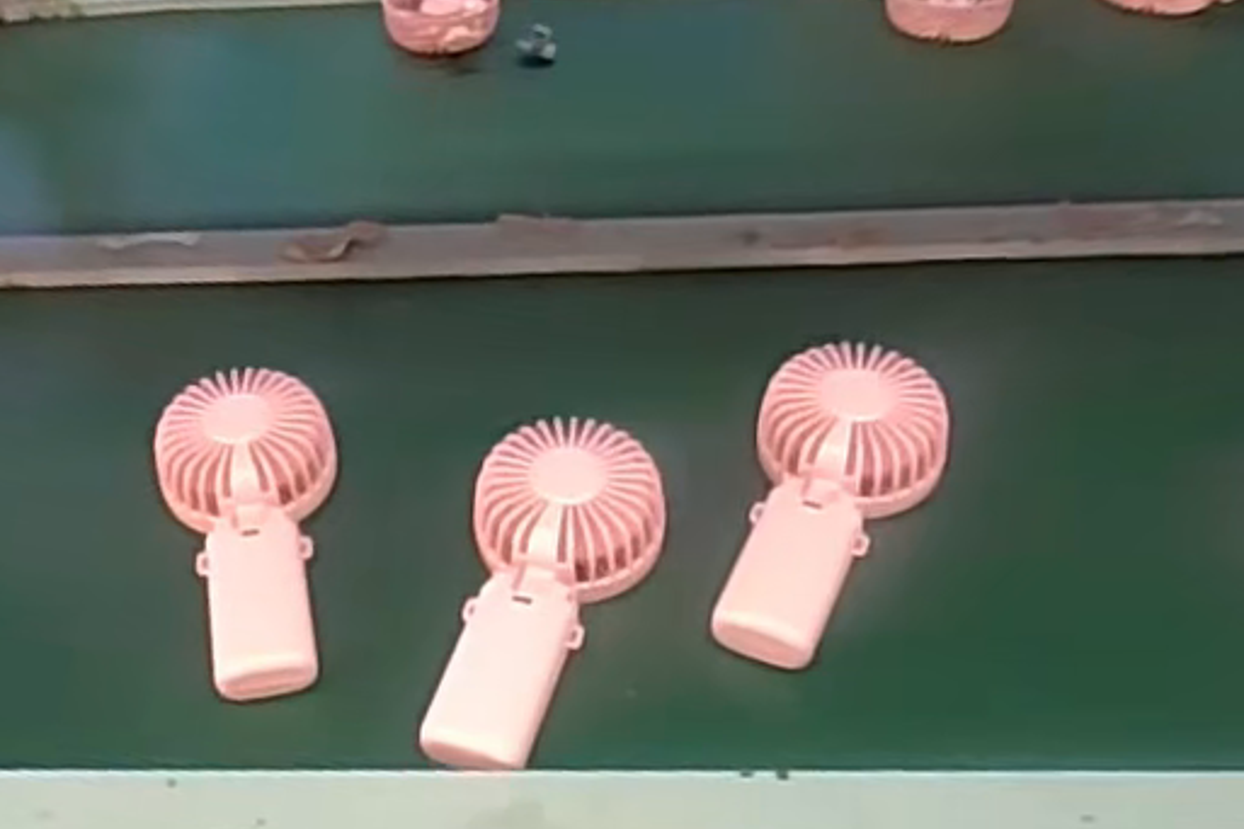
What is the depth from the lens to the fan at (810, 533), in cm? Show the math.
Edge pixels: (874, 344), (798, 669)
Actual size across the line of sight ≈ 15.5 cm
Size in the image = √((874 - 798)² + (669 - 344)²) = 334 px
Focal length ≈ 1400 px
Distance from the camera = focal length · actual size / size in the image = 1400 · 15.5 / 334 = 65.0 cm
